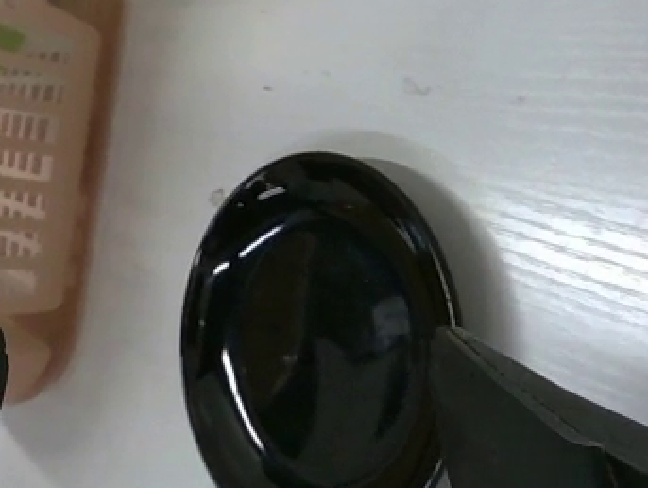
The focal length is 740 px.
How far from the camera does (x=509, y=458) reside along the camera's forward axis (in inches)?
4.27

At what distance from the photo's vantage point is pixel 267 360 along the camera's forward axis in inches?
11.94

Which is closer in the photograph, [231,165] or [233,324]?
[233,324]

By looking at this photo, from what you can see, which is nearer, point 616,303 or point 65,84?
point 616,303

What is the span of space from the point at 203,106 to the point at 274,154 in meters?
0.063

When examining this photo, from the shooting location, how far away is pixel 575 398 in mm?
106

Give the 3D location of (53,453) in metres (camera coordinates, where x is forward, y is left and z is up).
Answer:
(0.456, 0.172, -0.133)

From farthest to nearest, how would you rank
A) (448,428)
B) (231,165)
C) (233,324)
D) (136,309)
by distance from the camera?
(136,309)
(231,165)
(233,324)
(448,428)

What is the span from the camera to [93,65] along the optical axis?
0.417 metres

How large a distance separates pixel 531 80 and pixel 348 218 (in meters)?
0.076

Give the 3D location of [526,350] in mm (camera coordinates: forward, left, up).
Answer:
(234, -61, -33)

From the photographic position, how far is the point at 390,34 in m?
0.282

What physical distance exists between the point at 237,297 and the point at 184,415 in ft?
0.267

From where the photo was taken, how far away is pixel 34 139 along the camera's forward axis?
39.5 centimetres

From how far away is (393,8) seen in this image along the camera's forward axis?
0.925ft

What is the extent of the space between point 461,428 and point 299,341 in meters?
0.165

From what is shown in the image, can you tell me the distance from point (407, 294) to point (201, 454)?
0.126m

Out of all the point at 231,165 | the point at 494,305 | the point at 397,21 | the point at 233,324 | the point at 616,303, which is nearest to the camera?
the point at 616,303

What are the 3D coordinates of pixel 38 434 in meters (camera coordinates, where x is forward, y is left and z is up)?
(0.475, 0.190, -0.127)

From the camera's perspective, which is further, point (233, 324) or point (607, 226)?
point (233, 324)

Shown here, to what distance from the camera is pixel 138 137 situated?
0.409m

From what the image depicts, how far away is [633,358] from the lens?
21.1 cm

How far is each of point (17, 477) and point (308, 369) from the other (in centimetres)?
31.3
